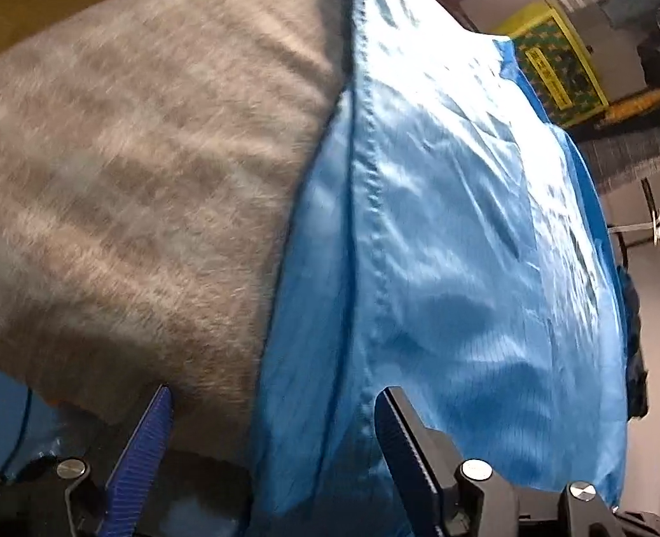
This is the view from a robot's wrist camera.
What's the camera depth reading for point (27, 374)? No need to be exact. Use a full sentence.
The camera sees point (27, 374) at a depth of 9 cm.
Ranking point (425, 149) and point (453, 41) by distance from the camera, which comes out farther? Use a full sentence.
Of the two, point (425, 149) and point (453, 41), the farther is point (453, 41).
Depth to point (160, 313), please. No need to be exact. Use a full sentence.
From the lens, point (160, 313) is about 11 cm away.
